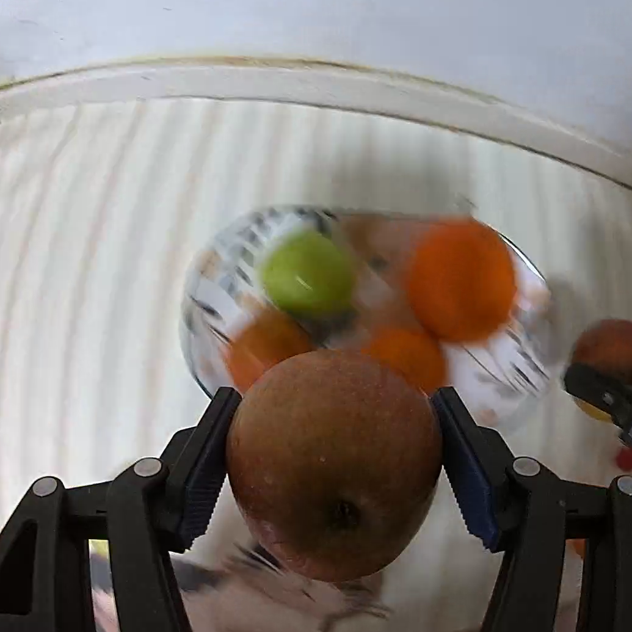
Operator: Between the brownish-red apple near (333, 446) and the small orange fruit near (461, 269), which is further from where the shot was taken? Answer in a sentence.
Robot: I'd go with the small orange fruit.
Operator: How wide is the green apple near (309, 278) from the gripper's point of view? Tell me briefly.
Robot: Around 5.8 cm across.
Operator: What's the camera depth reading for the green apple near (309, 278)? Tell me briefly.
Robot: 22.0 cm or so.
